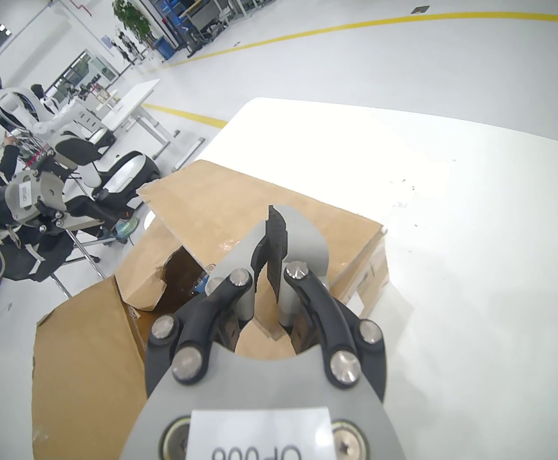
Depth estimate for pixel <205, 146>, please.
About 2.042 meters.
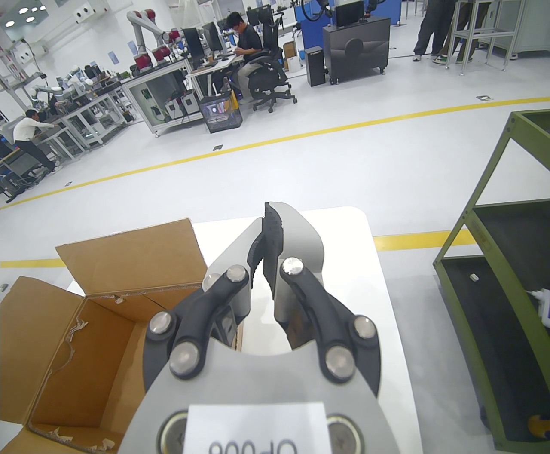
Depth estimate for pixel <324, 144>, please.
About 2.007 meters.
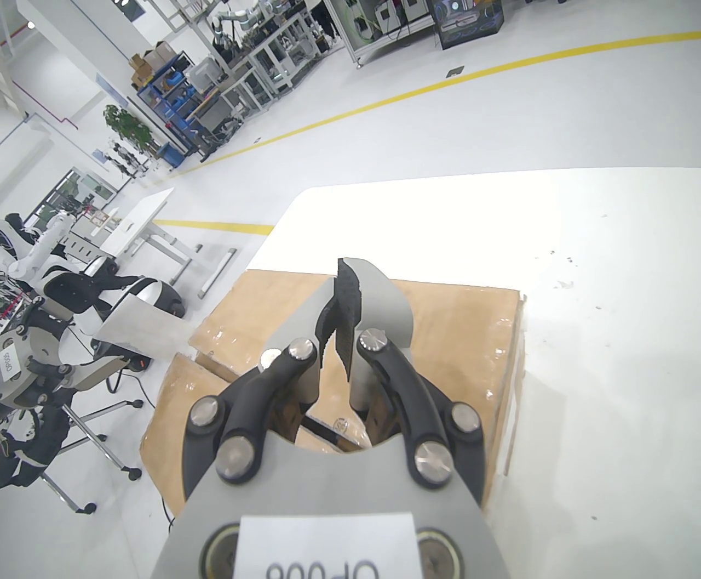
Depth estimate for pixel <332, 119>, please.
About 2.600 meters.
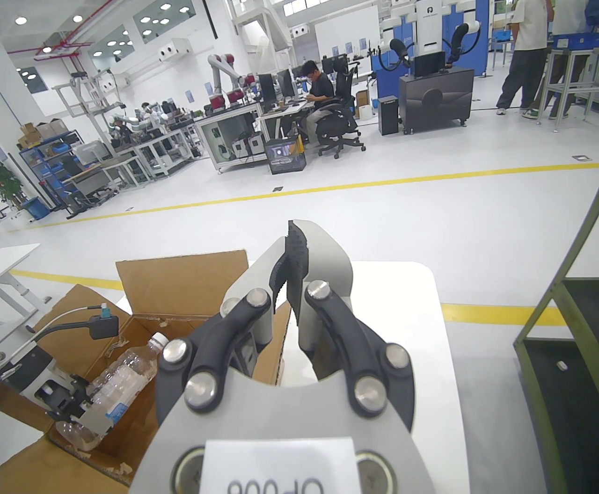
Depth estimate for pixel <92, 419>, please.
About 0.287 meters.
